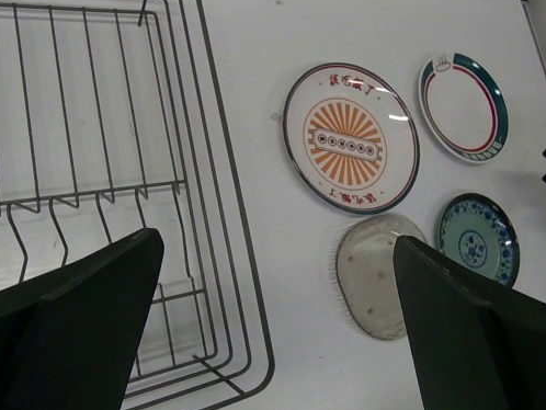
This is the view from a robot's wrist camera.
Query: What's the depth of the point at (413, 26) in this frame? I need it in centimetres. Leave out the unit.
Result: 64.4
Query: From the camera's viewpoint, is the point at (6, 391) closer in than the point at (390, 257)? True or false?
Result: true
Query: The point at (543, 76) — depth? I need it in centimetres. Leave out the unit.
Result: 74.9
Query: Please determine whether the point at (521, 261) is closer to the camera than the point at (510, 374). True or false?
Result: false
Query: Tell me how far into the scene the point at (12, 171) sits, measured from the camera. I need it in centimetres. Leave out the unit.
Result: 39.7
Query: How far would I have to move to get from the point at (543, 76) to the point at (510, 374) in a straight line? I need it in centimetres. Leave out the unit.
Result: 85.9
